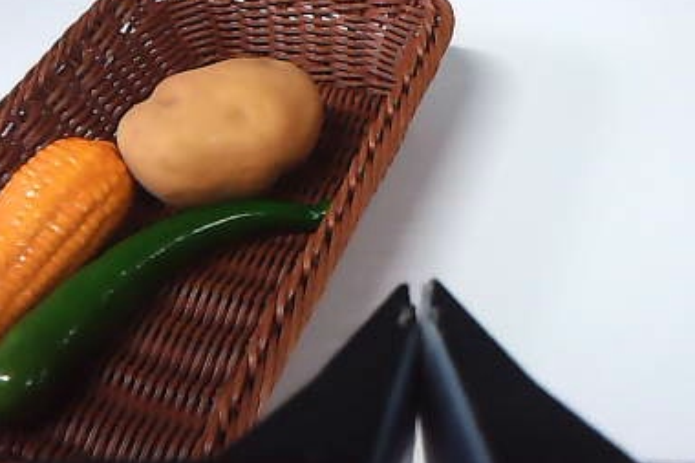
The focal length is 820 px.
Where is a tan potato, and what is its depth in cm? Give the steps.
Pixel: (222, 129)
Opposite edges: (123, 160), (323, 103)
Size in the image = √((323 − 123)² + (160 − 103)²) = 208 px
Real size ≈ 9.2 cm
Depth = focal length × real size ÷ size in the image = 820 × 9.2 ÷ 208 = 36.3 cm
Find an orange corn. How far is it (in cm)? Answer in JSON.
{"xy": [10, 266], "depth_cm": 33.4}
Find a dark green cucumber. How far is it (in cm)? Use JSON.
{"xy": [114, 293], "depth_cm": 33.5}
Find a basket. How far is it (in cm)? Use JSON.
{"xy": [267, 313], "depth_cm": 29.2}
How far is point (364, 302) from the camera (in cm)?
37.2
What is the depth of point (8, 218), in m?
0.34
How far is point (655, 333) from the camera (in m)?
0.34
